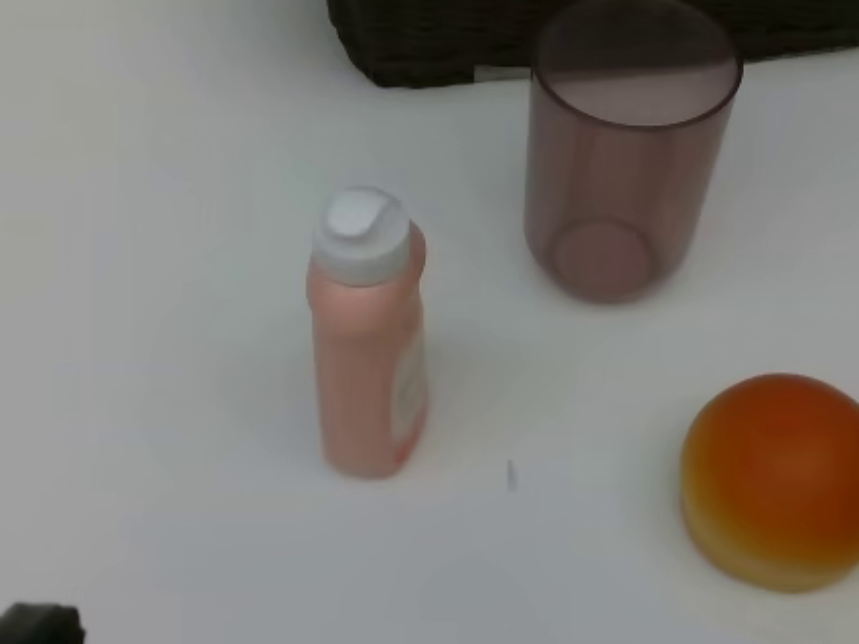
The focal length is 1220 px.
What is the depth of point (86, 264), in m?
0.470
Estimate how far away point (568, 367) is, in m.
0.448
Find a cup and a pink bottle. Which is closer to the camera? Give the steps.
Cup: pixel (637, 75), depth ≈ 41.7 cm
Pink bottle: pixel (367, 258), depth ≈ 33.2 cm
Compare the depths: 33.2 < 41.7
Answer: pink bottle
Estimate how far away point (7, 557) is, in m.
0.398
